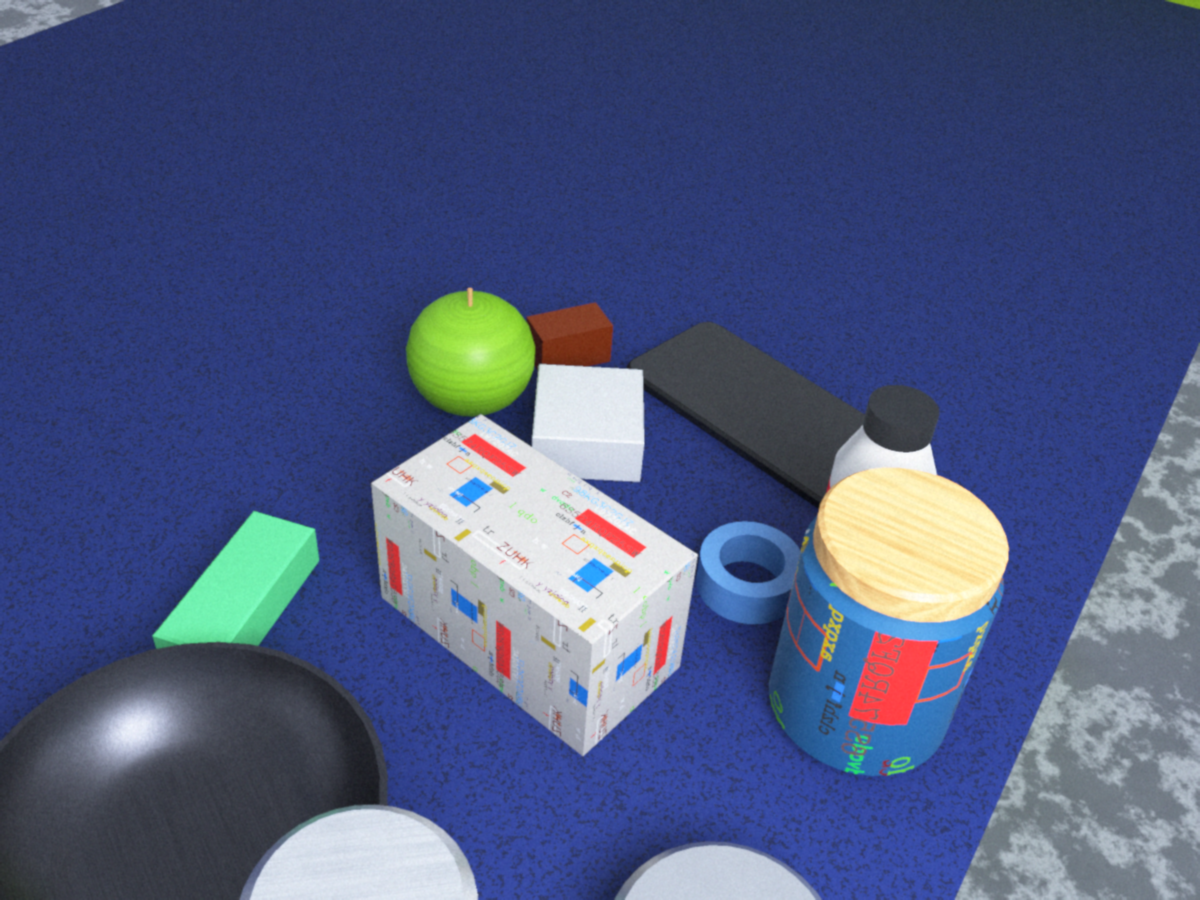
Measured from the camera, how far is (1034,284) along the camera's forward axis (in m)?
0.814

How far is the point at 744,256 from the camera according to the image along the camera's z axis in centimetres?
81.9

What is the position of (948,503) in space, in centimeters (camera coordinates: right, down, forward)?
(13.8, 2.1, 47.7)

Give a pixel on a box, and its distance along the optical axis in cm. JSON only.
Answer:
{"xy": [591, 420], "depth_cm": 63.6}

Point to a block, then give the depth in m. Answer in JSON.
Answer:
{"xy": [244, 585], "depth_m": 0.542}

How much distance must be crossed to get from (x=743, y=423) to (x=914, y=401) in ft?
0.545

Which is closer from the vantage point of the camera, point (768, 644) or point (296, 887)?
point (296, 887)

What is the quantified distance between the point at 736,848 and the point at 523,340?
30.4 centimetres

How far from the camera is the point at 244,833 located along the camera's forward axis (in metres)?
0.473

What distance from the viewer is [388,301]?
0.755m

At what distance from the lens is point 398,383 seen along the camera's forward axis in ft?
2.279

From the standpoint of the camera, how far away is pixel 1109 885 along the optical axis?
1470mm

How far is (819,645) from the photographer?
0.476 meters

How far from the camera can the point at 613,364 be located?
720mm

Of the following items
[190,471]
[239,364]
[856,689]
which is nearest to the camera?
[856,689]

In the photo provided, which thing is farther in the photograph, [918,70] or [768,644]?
[918,70]

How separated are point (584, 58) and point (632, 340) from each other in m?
0.410

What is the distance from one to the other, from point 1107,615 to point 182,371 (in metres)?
1.524

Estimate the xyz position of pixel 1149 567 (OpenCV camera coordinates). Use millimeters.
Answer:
(860, 184, 1885)
